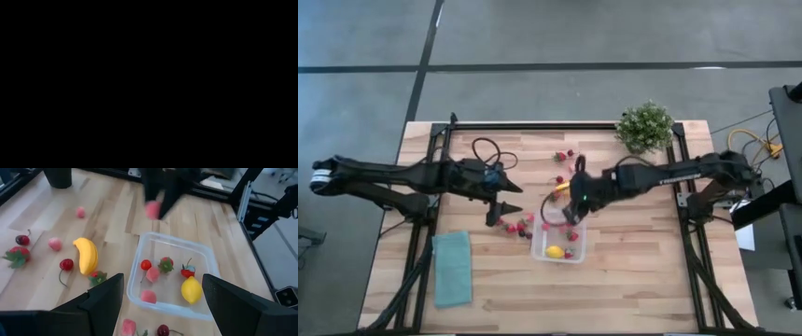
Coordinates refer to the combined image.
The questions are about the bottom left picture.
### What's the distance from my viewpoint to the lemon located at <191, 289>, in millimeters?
305 millimeters

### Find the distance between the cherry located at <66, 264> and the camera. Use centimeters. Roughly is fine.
30 centimeters

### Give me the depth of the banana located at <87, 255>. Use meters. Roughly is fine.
0.31 meters

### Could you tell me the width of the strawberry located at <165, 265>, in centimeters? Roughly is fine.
3 centimeters

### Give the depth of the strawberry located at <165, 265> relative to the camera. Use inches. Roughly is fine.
13 inches

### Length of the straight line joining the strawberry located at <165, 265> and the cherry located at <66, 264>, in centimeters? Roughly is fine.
21 centimeters

